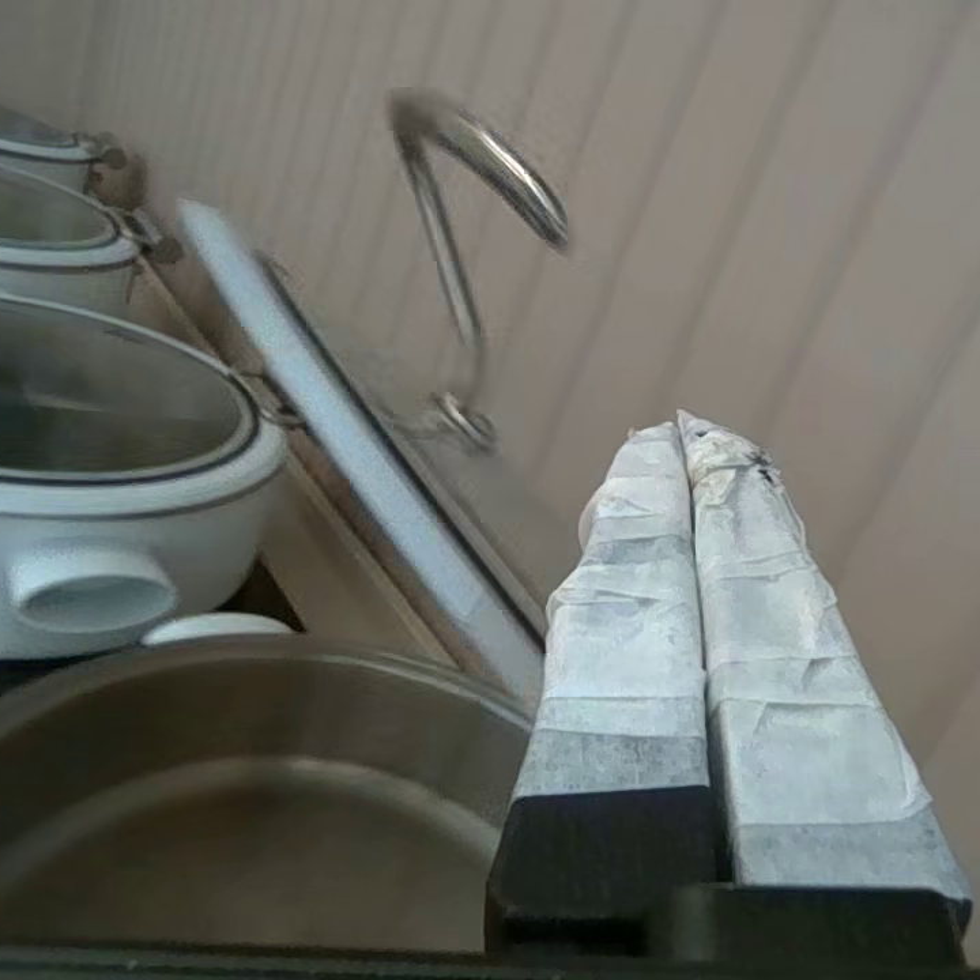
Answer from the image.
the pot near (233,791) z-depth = 44.5 cm
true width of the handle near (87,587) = 5.2 cm
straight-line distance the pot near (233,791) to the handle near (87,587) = 15.5 cm
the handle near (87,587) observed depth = 49.8 cm
